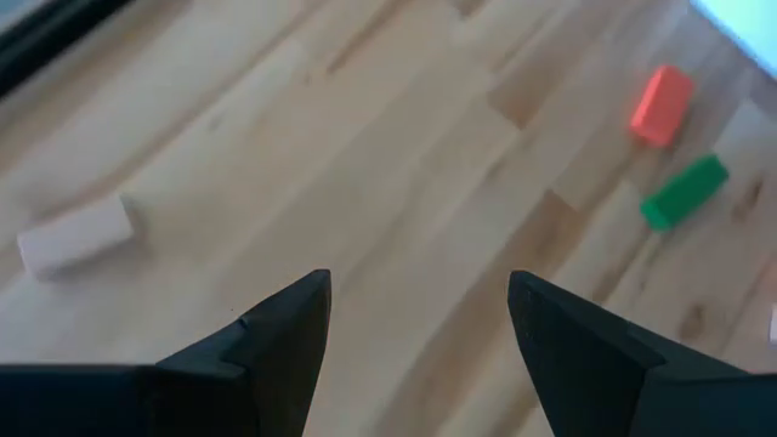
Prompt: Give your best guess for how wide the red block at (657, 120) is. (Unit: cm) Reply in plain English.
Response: For the red block at (657, 120), the width is 3.5cm.

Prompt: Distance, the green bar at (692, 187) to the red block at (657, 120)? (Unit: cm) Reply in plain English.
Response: The 3D distance between the green bar at (692, 187) and the red block at (657, 120) comes to 6.0cm.

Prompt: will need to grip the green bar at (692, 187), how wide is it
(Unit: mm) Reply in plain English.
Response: Edge to edge, the green bar at (692, 187) spans 30mm.

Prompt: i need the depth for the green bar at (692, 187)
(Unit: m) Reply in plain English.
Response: From the viewpoint of this photo, the green bar at (692, 187) is 0.308m away.

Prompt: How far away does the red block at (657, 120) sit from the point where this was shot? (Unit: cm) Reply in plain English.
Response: In camera coordinates, the red block at (657, 120) has a depth of 31.4cm.

